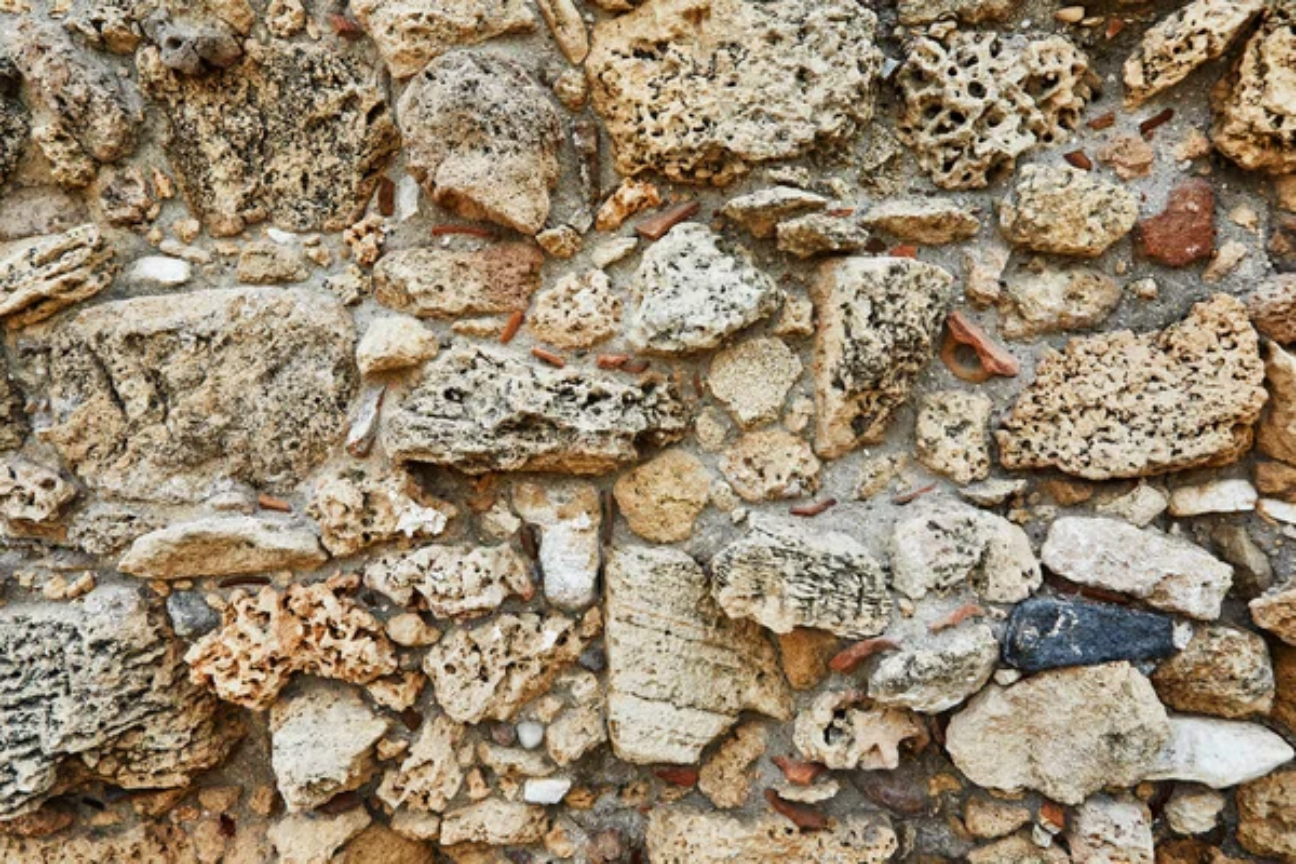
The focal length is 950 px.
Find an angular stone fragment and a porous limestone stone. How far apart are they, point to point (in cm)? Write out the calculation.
Angular stone fragment: pixel (528, 415), depth ≈ 106.8 cm
Porous limestone stone: pixel (199, 392), depth ≈ 112.3 cm
Offset across the image ≈ 39.7 cm
Depth offset = 112.3 - 106.8 = 5.5 cm
Distance = √(offset across the image² + depth offset²) = √(39.7² + 5.5²) = 40.1 cm
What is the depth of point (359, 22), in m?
1.106
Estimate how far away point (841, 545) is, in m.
1.069
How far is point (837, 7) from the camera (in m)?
1.056
